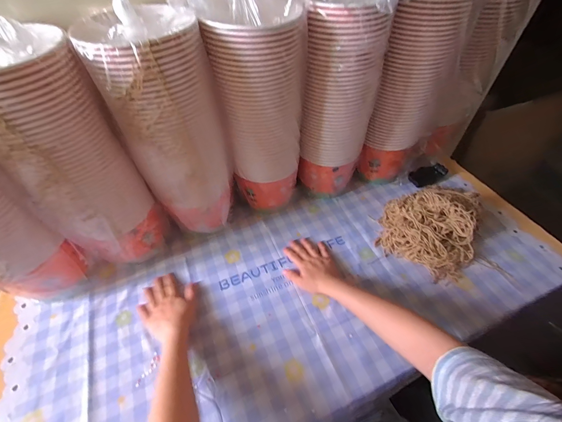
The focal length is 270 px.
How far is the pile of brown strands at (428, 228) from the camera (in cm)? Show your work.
Edges: (375, 240), (474, 240)
True size ≈ 23.1 cm
Size in pixels = 474 - 375 = 99 px
Distance = focal length * true size / size in pixels = 270 * 23.1 / 99 = 63.0 cm
